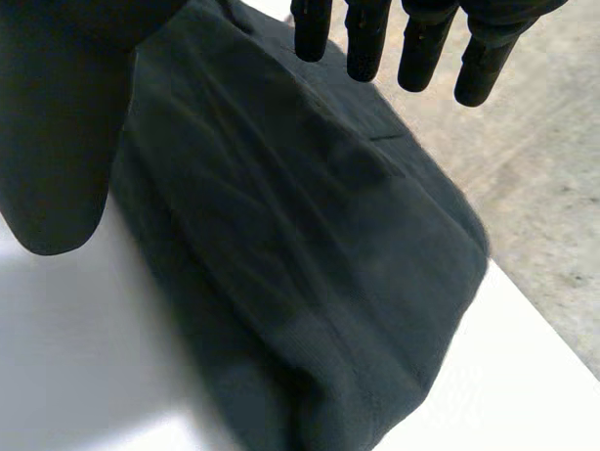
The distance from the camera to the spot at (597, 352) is 57 cm.
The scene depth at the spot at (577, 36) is 59 cm.
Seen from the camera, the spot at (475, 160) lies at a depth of 67 cm.
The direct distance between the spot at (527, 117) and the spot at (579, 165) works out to 11 cm.
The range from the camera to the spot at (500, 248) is 64 cm.
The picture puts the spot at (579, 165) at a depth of 59 cm.
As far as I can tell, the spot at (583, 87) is 58 cm from the camera.
